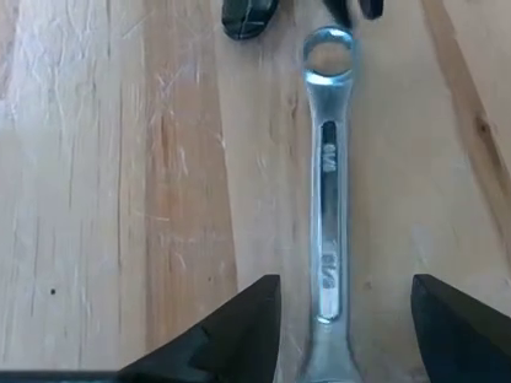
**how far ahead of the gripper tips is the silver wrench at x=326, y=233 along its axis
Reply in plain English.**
The silver wrench at x=326, y=233: 1.4 cm.

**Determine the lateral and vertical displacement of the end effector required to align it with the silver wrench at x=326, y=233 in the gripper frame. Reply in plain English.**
Move the gripper 0.7 cm to the left and 1.2 cm up.

